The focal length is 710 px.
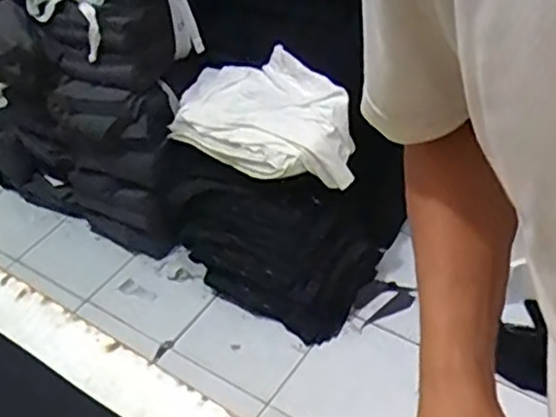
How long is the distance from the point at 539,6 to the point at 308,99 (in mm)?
1333

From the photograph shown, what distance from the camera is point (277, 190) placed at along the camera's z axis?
157.3cm

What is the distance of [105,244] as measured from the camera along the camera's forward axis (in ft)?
6.489

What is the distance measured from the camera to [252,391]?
156.4 centimetres

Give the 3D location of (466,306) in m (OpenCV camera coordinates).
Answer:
(0.120, 0.062, 0.444)

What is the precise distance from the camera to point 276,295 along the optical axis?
1669 millimetres

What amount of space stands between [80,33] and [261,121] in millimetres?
488

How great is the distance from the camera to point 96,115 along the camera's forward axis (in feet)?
5.483

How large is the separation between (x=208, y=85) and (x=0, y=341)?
119.8cm

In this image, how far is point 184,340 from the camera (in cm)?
169.9

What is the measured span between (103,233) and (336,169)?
30.64 inches

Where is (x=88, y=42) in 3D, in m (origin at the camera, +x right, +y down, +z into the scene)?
(-0.445, -0.391, 1.675)

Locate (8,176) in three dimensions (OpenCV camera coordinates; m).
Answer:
(-0.749, -0.090, 1.989)

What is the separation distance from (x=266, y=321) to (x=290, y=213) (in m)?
0.272

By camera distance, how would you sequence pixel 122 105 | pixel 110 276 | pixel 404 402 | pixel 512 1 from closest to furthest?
1. pixel 512 1
2. pixel 404 402
3. pixel 122 105
4. pixel 110 276

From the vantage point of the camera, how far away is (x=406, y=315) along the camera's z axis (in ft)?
5.404

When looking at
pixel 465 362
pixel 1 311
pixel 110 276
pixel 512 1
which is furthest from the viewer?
pixel 110 276

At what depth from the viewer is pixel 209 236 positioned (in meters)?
1.697

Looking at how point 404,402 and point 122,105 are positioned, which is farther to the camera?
point 122,105

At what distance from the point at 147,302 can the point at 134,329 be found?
0.089m

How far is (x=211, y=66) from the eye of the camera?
5.851ft

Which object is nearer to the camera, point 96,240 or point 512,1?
point 512,1

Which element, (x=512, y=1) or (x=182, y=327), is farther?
(x=182, y=327)
